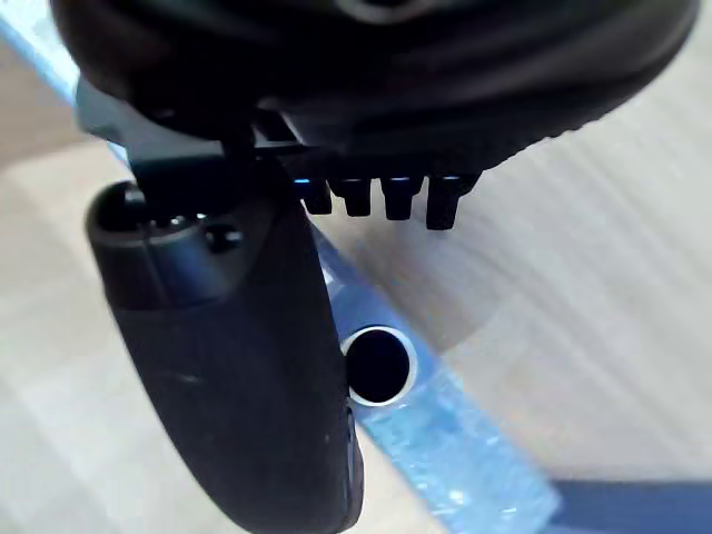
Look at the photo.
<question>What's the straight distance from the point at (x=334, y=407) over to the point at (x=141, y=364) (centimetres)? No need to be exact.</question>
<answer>4 cm</answer>
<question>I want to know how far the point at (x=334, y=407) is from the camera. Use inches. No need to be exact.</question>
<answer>3 in</answer>
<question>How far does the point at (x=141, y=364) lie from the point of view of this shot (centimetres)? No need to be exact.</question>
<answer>5 cm</answer>
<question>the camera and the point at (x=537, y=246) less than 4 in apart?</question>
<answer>nope</answer>
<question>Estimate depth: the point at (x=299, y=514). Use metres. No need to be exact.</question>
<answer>0.07 m</answer>
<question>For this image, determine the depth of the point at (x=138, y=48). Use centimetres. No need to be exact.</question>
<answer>4 cm</answer>
